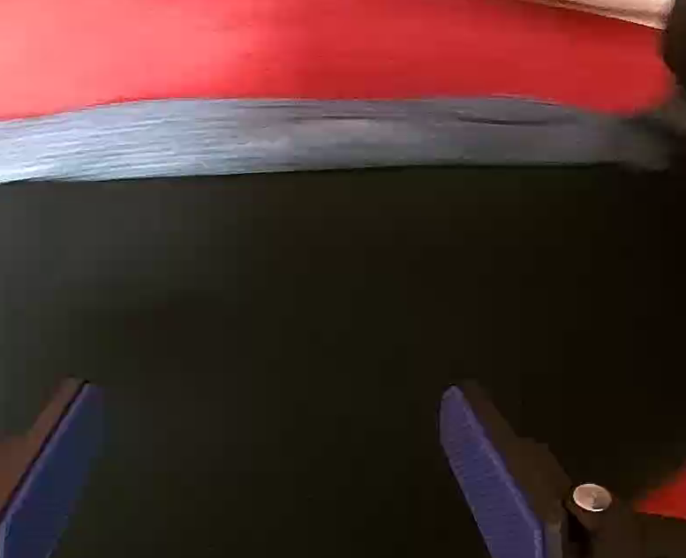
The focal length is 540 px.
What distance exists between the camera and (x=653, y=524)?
0.081m

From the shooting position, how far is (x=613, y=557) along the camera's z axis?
0.070 m

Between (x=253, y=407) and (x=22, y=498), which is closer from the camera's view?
(x=22, y=498)

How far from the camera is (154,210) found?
0.603 feet

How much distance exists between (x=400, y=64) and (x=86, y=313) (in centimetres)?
15.8

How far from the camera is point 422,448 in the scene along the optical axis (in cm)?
17.8

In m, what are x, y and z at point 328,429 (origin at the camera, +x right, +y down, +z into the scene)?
(-0.004, 0.049, 0.175)

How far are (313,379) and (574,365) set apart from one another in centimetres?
10.1

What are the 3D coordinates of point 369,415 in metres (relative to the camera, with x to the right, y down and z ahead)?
(0.009, 0.045, 0.179)

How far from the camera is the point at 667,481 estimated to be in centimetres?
19.5

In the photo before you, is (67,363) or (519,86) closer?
(67,363)

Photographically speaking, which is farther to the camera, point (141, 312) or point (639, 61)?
point (639, 61)

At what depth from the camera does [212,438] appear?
16.7 cm

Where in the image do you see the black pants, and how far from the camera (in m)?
(229, 361), 0.175 m

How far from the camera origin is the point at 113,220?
0.180 m

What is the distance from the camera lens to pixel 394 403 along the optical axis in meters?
0.182

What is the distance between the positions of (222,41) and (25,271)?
117 millimetres

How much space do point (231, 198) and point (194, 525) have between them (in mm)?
112
